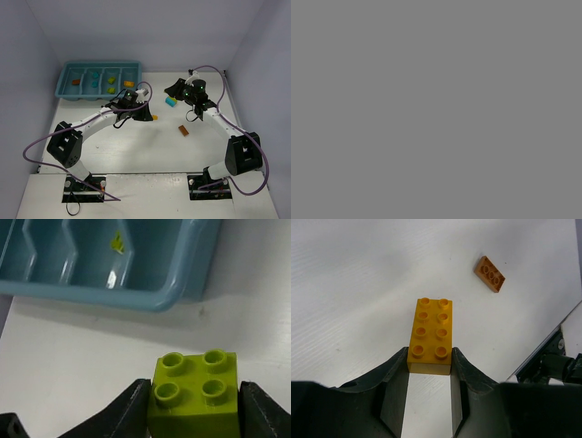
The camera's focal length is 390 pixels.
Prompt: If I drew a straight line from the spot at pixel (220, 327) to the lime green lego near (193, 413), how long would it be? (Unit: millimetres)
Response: Around 284 millimetres.

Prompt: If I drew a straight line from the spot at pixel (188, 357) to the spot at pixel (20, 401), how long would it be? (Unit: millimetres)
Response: Around 563 millimetres.

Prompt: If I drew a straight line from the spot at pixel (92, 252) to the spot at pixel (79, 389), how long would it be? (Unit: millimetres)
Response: Around 191 millimetres.

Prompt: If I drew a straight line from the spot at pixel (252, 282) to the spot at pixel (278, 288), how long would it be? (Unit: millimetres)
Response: Around 31 millimetres.

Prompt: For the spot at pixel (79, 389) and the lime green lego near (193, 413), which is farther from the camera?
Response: The spot at pixel (79, 389).

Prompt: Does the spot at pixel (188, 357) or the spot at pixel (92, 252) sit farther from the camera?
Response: The spot at pixel (92, 252).

